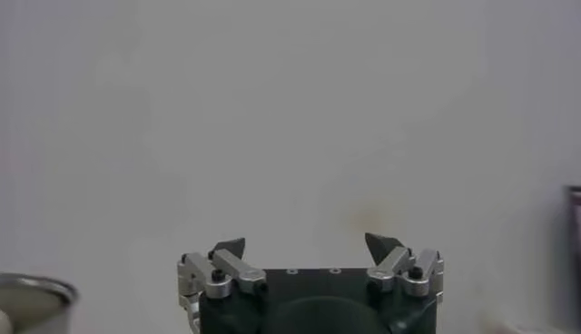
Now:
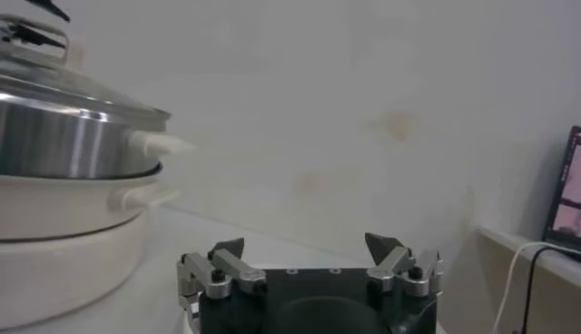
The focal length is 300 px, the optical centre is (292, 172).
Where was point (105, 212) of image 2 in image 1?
out of view
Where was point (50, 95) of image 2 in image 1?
out of view
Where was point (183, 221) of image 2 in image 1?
out of view
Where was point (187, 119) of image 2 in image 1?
[140, 257]
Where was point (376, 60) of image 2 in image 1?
[333, 156]
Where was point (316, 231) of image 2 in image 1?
out of view
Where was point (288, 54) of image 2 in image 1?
[239, 167]
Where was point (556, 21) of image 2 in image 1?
[504, 84]
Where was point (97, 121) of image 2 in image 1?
out of view
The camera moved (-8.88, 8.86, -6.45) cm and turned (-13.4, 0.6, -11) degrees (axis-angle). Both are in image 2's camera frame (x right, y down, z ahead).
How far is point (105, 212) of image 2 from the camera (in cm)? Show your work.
Same point in image 1: out of view, so can't triangulate
Depth by eye ≈ 29.4 cm
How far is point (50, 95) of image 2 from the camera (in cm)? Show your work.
Same point in image 1: out of view, so can't triangulate
Depth by eye ≈ 24.0 cm
